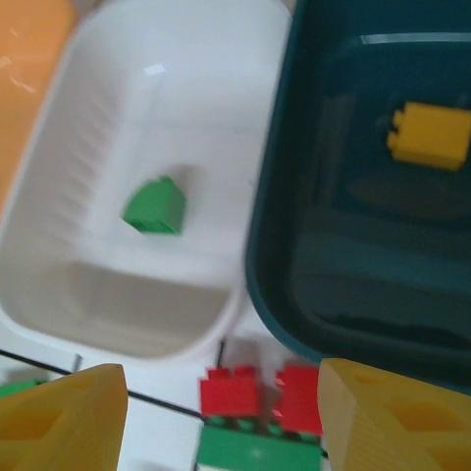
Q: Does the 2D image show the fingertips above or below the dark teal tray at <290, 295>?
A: Below
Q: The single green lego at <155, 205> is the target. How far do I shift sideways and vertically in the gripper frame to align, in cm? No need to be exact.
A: Left: 4 cm, then down: 2 cm
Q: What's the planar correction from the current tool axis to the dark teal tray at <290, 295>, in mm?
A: Right: 46 mm, then down: 64 mm
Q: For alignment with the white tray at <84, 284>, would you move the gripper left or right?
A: Left
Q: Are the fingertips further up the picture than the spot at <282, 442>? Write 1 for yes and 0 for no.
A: 1
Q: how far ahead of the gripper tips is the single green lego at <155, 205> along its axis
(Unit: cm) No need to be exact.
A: 17 cm
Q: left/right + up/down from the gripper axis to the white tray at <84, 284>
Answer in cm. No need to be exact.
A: Left: 10 cm, then down: 8 cm
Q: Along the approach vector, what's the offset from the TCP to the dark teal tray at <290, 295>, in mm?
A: 129 mm
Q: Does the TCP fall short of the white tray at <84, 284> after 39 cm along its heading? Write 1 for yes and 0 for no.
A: 0
